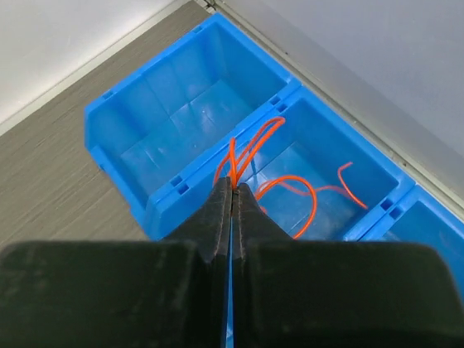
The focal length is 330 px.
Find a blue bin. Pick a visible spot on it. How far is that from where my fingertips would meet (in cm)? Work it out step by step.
Where the fingertips would meet: pixel (232, 189), depth ≈ 14.9 cm
Blue bin: pixel (152, 129), depth ≈ 47.5 cm
Forward = object depth - fingertip depth = 47.5 - 14.9 = 32.6 cm
Right of the fingertips ≈ -12.2 cm
Down from the fingertips ≈ -4.8 cm
Distance = sqrt(forward^2 + right^2 + down^2) = sqrt(32.6^2 + (-12.2)^2 + (-4.8)^2) = 35.1 cm
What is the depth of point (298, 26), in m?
0.482
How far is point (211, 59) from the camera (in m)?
0.453
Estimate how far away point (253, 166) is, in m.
0.417
